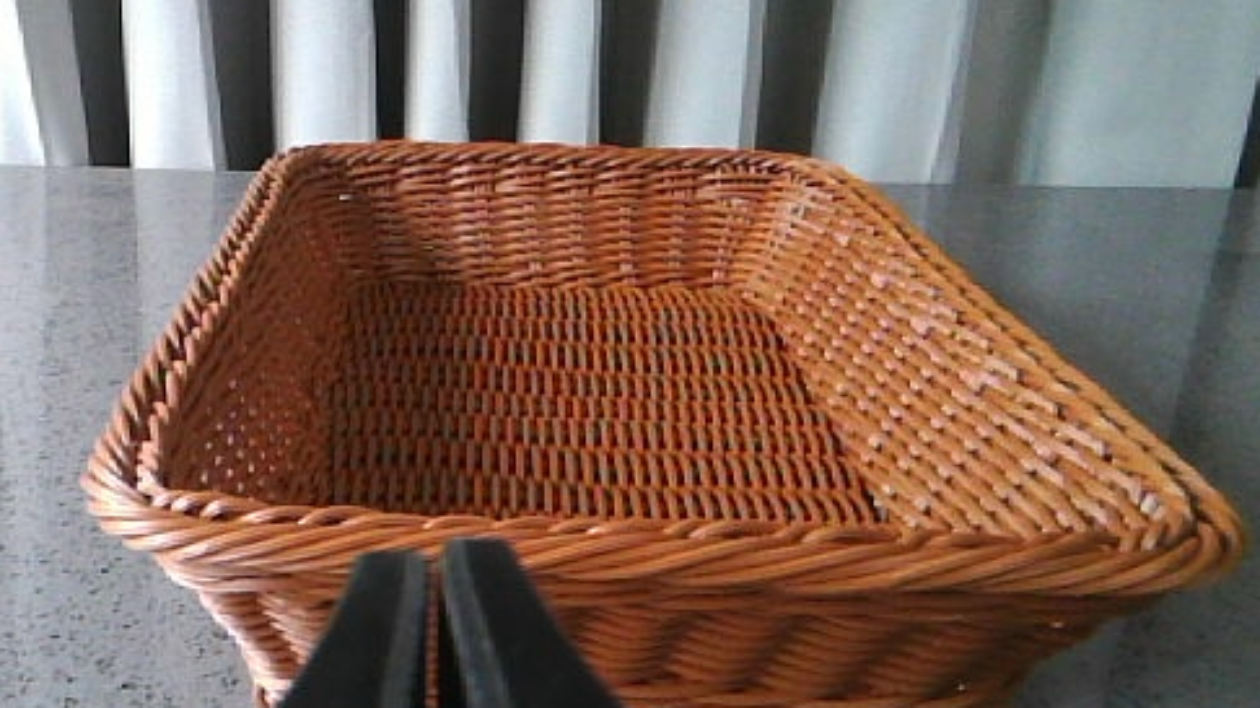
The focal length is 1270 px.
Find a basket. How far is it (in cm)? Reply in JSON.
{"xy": [802, 488], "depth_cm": 38.9}
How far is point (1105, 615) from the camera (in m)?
0.25
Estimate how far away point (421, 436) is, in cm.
42.1
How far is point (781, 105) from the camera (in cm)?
79.7
